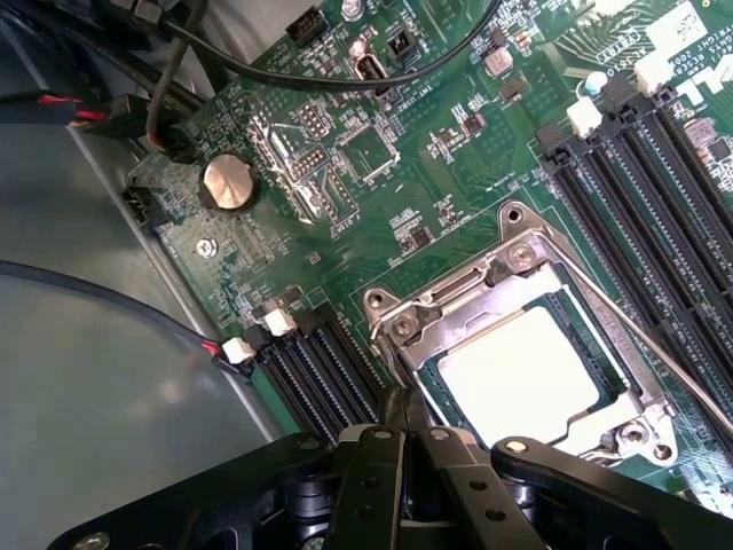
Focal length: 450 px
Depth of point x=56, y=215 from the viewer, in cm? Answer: 14.5 cm
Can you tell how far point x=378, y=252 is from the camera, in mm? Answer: 163 mm
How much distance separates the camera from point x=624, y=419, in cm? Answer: 14.6 cm
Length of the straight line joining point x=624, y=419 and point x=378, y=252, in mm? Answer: 99 mm
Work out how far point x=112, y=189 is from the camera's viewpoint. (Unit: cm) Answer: 17.4 cm
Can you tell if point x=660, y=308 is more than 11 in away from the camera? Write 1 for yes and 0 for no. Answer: 0
